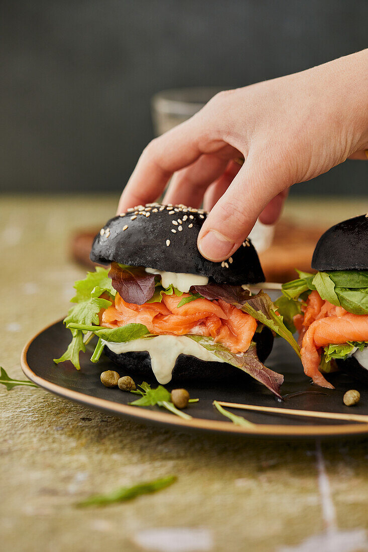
### how big is the black burger bun at (171, 244) lengthwise
about 9.0 cm

### The salmon burger at (173, 302) width?
about 12.1 cm

### Guess the length of the smoked salmon slice at (186, 319).
about 8.3 cm

### For this image, determine the depth of the white sauce at (164, 352).
about 45.7 cm

